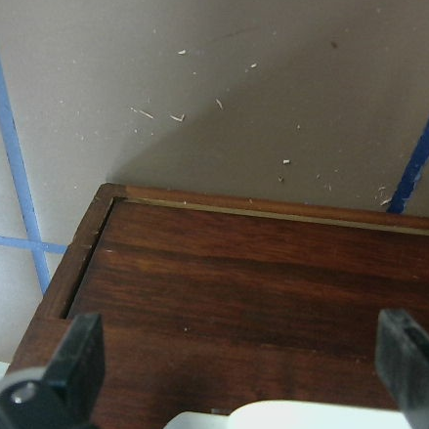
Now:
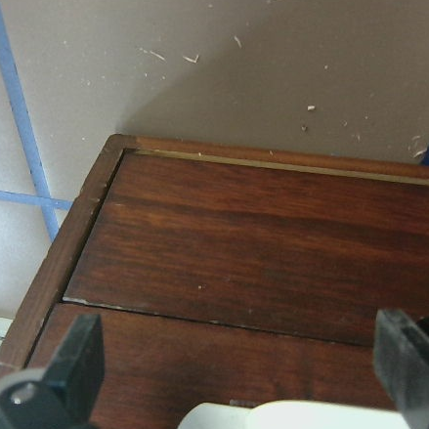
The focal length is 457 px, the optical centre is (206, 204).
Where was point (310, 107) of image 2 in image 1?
[285, 161]
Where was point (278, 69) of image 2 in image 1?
[256, 128]
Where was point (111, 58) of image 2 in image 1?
[104, 116]
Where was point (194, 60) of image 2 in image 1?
[180, 119]
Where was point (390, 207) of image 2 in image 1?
[359, 252]
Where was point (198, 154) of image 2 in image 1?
[184, 203]
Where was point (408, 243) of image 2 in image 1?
[376, 286]
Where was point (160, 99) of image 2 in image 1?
[149, 152]
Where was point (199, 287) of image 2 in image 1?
[185, 329]
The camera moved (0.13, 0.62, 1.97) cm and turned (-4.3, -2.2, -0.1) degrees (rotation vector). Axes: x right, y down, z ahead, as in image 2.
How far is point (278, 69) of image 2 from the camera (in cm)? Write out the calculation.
In image 1: (256, 128)
Lens distortion: small
With the camera's turn undone = (256, 128) rotated by (4.3, 2.2, 0.1) degrees = (275, 92)
Disparity in y = 92 - 69 = 23 px
Pixels from centre = 92 - 204 = -112 px
Depth = (focal length × move down - pixels from centre × move ahead) / disparity = (457 × 0.62 - (-112) × 1.97) / 23 = (283.34 - (-220.64)) / 23 = 503.98 / 23 = 21.9 cm
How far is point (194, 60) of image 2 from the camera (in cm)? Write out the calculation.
In image 1: (180, 119)
Lens distortion: small
With the camera's turn undone = (180, 119) rotated by (4.3, 2.2, 0.1) degrees = (197, 83)
Disparity in y = 83 - 60 = 23 px
Pixels from centre = 83 - 204 = -121 px
Depth = (focal length × move down - pixels from centre × move ahead) / disparity = (457 × 0.62 - (-121) × 1.97) / 23 = (283.34 - (-238.37)) / 23 = 521.71 / 23 = 22.7 cm
